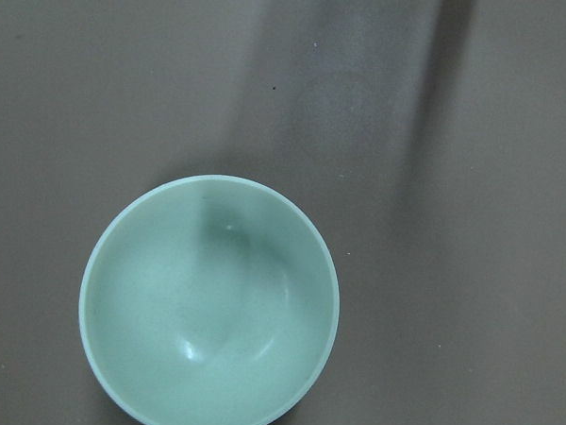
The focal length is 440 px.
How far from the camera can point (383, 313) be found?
0.924 ft

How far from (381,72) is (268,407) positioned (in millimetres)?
228

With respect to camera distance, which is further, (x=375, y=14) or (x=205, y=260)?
(x=375, y=14)

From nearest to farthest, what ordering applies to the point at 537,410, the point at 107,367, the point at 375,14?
the point at 107,367 → the point at 537,410 → the point at 375,14

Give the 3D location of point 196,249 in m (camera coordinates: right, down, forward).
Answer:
(-0.055, 0.024, 0.280)

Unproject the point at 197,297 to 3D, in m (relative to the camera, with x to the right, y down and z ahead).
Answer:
(-0.054, 0.054, 0.278)

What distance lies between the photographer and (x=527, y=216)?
0.291m

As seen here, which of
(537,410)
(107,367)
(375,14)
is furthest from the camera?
(375,14)

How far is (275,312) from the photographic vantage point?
0.902ft

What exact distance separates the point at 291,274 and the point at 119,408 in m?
0.135

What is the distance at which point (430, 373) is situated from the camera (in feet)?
0.905

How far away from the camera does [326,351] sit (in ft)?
0.744

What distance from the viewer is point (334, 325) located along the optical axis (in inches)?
9.01

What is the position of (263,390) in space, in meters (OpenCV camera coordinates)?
(-0.011, 0.100, 0.245)

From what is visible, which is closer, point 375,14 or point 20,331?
point 20,331

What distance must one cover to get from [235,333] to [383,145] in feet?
0.520

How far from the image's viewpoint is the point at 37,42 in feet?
1.007

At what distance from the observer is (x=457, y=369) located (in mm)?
276

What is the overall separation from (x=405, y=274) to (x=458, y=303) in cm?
3.9

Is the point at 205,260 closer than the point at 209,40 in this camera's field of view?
Yes

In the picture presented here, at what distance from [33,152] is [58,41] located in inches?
3.20

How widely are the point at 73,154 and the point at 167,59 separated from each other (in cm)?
9.1

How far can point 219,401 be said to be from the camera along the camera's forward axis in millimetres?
246
